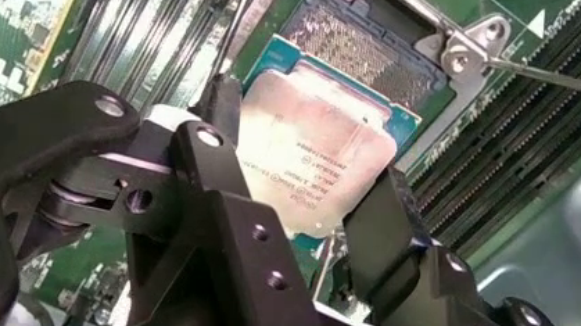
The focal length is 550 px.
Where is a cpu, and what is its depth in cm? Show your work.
Pixel: (311, 149)
Endpoints: (241, 103), (372, 185)
Size in the image = sqrt((372 - 241)^2 + (185 - 103)^2) = 155 px
Physical size ≈ 4.4 cm
Distance from the camera = focal length * physical size / size in the image = 550 * 4.4 / 155 = 15.6 cm
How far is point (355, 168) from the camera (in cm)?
15.3
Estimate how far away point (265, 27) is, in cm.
16.8
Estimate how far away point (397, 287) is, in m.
0.126
